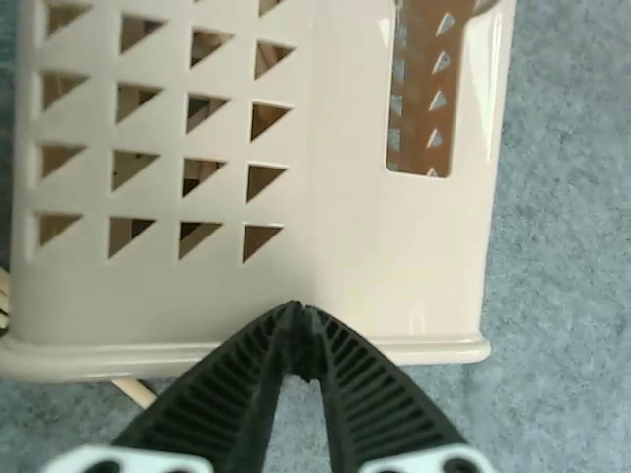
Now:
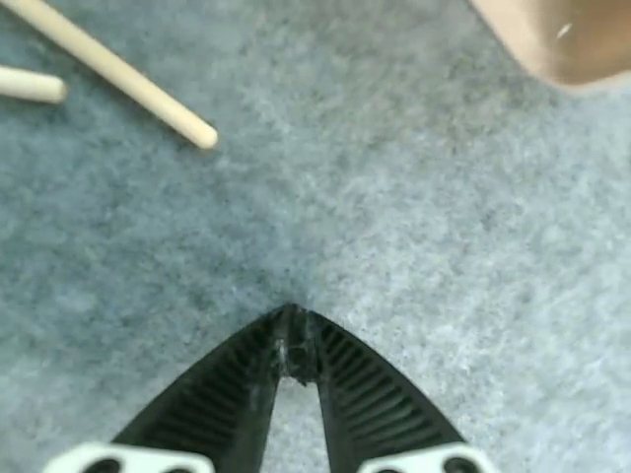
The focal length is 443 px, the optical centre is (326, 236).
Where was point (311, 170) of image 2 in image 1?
hidden
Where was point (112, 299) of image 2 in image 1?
[108, 426]
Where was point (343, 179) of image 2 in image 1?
hidden
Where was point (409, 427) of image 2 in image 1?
on the gripper
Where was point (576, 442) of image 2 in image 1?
out of view
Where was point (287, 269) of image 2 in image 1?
hidden
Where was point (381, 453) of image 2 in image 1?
on the gripper
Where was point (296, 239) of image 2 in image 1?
hidden
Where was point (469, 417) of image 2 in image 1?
out of view
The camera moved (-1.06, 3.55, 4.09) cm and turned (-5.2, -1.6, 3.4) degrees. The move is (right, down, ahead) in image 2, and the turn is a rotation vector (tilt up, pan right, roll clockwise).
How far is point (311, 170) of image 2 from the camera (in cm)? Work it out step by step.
Match in image 1: hidden, so can't triangulate
Depth ≈ 11.5 cm
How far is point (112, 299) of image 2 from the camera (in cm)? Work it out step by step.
Match in image 1: (108, 426)
Lens distortion: small
Corrected for the turn = (108, 426) rotated by (5.2, 1.6, -3.4) degrees = (140, 390)
Shift in y = 390 − 299 = 91 px
Pixels from centre = 390 − 236 = 154 px
Depth = (focal length × move down − pixels from centre × move ahead) / shift = (443 × 3.55 − 154 × 4.09) / 91 = (1572.65 − 629.86) / 91 = 942.79 / 91 = 10.4 cm
